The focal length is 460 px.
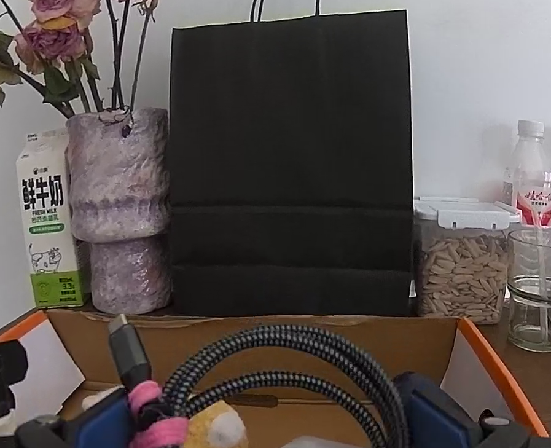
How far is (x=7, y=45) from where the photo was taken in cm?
48.8

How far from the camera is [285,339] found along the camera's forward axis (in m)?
0.142

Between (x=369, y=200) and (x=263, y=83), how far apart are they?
16.4 centimetres

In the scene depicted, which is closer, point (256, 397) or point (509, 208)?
point (256, 397)

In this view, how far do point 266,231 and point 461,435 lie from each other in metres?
0.393

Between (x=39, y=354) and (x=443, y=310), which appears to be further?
(x=443, y=310)

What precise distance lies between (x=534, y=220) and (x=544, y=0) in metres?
0.304

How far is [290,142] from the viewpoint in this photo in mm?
464

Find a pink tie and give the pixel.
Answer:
(155, 426)

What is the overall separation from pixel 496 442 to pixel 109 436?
0.094 m

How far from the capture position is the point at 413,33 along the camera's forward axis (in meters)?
0.520

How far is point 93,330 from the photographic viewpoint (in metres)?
0.340

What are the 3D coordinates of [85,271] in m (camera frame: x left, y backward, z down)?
(0.258, -0.581, 0.060)

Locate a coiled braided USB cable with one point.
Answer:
[273,370]

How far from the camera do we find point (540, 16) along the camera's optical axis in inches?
19.01

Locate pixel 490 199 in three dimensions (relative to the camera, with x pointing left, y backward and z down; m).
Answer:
(-0.274, -0.540, -0.038)

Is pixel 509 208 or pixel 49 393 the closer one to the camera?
pixel 49 393

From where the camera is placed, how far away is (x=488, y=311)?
45.6cm

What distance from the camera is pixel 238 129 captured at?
474 mm
